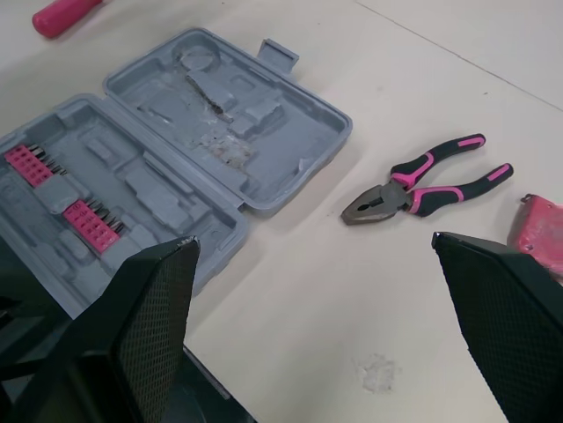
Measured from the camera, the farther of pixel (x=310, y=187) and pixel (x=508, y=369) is pixel (x=310, y=187).
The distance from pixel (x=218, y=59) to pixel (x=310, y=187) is 16.4 cm.
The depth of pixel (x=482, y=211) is 27.8 cm.
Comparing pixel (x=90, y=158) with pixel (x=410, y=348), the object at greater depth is pixel (x=90, y=158).
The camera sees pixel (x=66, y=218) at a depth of 23.8 cm.
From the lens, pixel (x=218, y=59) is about 33.5 cm away.
